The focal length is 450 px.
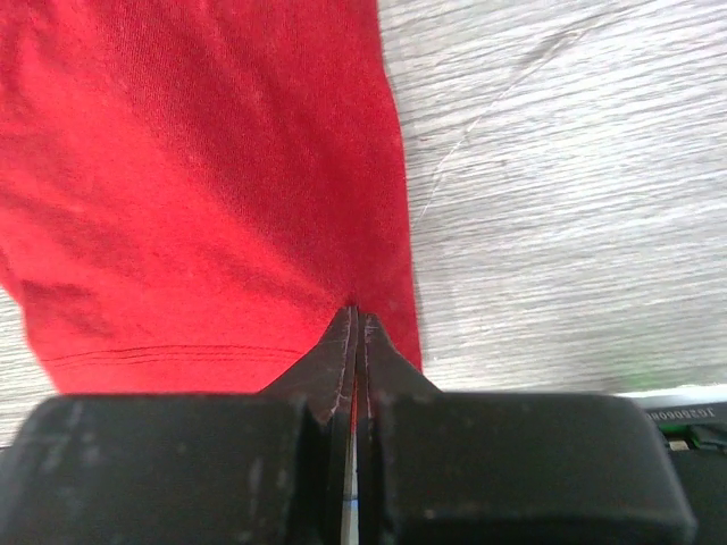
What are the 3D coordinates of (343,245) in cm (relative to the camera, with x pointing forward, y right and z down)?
(17.1, -0.8, -1.0)

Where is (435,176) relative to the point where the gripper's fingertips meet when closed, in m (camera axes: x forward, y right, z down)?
(0.015, 0.029, -0.053)

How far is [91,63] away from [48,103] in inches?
1.04

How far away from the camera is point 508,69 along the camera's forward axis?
0.15 meters

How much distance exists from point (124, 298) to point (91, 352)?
3.8cm

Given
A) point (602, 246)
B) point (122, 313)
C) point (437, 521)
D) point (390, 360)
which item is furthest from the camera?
point (122, 313)

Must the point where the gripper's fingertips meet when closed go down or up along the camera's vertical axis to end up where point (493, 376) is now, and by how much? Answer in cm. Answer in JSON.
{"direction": "down", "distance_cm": 2.9}

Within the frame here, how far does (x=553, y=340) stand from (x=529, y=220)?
0.06 m

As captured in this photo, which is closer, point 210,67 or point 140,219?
point 210,67

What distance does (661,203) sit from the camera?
159 millimetres

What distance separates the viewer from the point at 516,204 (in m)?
0.17

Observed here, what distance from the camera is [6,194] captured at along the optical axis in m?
0.18

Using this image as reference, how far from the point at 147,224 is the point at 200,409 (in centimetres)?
16.3

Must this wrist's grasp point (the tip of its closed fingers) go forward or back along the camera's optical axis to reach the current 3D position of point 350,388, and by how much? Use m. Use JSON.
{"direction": "back", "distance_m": 0.065}

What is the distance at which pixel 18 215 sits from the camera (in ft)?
0.58

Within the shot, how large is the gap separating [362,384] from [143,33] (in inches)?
5.32

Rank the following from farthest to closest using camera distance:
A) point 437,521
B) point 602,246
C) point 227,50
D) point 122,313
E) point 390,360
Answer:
point 122,313, point 602,246, point 227,50, point 390,360, point 437,521

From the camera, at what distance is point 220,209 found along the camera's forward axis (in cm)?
16.7

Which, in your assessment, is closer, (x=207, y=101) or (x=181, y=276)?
(x=207, y=101)

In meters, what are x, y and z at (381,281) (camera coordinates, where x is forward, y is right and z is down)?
(0.178, 0.006, 0.004)

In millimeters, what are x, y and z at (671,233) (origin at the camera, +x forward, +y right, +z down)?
(163, 114, -14)

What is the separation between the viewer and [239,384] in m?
0.21

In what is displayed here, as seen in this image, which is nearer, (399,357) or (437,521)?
(437,521)

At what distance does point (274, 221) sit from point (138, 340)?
0.09 m

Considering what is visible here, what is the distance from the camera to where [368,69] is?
0.481ft

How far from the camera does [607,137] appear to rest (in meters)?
0.15

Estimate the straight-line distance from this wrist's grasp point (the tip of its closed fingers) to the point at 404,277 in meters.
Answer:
0.04
